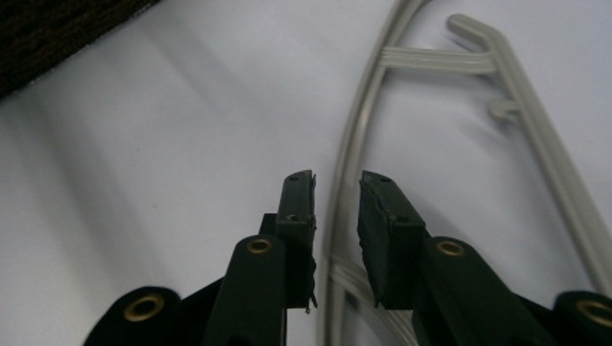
How far back from the lens is point (x=123, y=189)? Use m. Return JSON.

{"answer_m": 0.164}

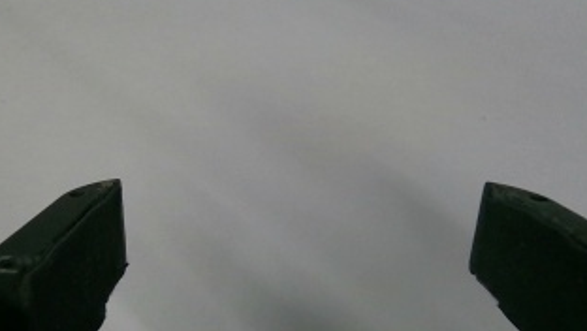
How far back from the lens is point (x=475, y=17)? Use m. Return JSON.

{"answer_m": 0.213}

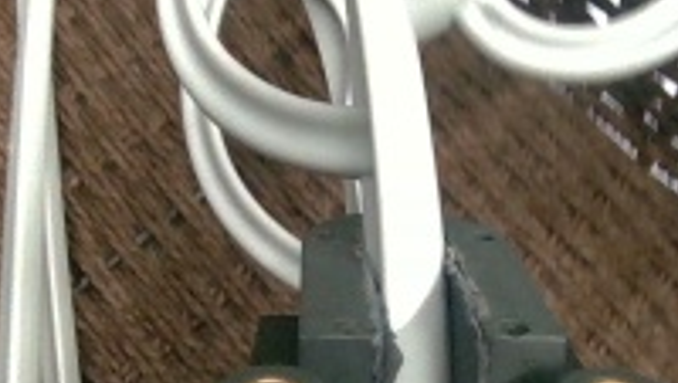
How far back from the lens is point (x=137, y=103)? Use m. Return JSON.

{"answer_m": 0.225}

